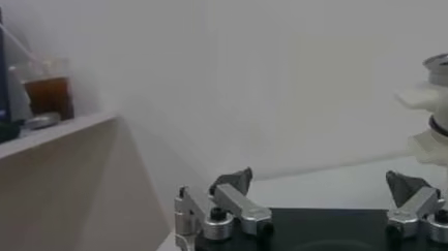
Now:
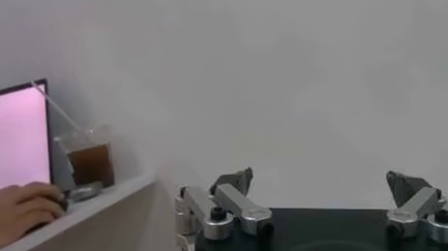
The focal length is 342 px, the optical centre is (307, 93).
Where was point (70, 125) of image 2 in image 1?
[26, 55]
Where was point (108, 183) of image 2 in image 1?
[66, 116]
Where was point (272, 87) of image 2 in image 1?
[234, 31]
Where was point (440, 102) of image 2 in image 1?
[394, 58]
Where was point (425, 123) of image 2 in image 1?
[379, 76]
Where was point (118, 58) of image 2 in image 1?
out of view
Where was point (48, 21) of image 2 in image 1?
out of view
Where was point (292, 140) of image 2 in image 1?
[251, 85]
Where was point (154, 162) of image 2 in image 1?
[115, 99]
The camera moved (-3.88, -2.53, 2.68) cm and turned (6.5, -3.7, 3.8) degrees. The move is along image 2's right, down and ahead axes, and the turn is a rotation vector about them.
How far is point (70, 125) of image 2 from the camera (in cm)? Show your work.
Same point in image 1: (26, 55)
Lens distortion: too large to triangulate
Estimated depth ≈ 72.7 cm
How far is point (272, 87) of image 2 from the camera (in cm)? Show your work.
Same point in image 1: (234, 31)
Lens distortion: small
With the camera's turn undone = (234, 31) rotated by (-6.5, 3.7, -3.8) degrees = (255, 75)
Parallax in x = 255 - 272 = -17 px
Pixels from centre = 255 - 307 = -52 px
Depth = (focal length * move right - pixels from centre * move ahead) / parallax = (342 * (-3.88) - (-52) * 2.68) / (-17) = (-1326.96 - (-139.36)) / (-17) = -1187.6 / (-17) = 69.9 cm
